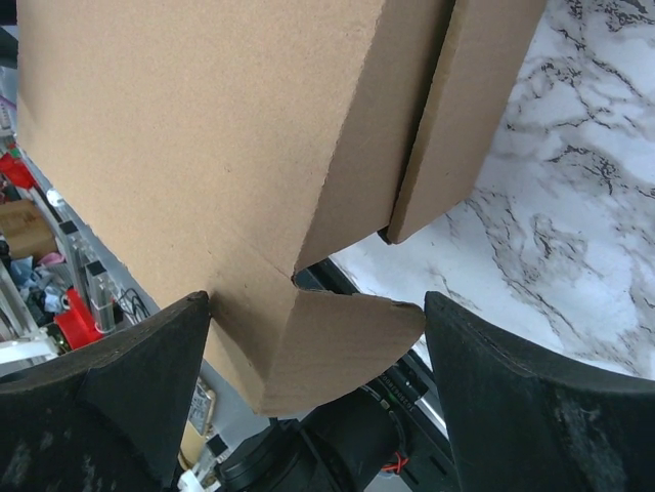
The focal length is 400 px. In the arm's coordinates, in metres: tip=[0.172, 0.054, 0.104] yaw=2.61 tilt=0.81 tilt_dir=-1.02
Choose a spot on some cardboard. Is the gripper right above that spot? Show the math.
Cardboard: pixel (489, 35)
Where the gripper would land: (314, 301)
Offset right in the picture ≈ 0.030 m
Offset up in the picture ≈ 0.087 m
Picture right, in the arm's axes = (cos(yaw), sin(yaw)) = (cos(2.61), sin(2.61)) = (-0.862, 0.507)
Picture up, in the arm's axes = (-sin(yaw), cos(yaw)) = (-0.507, -0.862)
Move = offset right * picture right + offset up * picture up = 0.030 * (-0.862, 0.507) + 0.087 * (-0.507, -0.862) = (-0.070, -0.060) m
New position = tip + move = (0.172, 0.054) + (-0.070, -0.060) = (0.102, -0.006) m
Distance to move = sqrt((-0.070)^2 + (-0.060)^2) = 0.092 m
Lined up (within 0.02 m)? 0.092 >= 0.02, so no
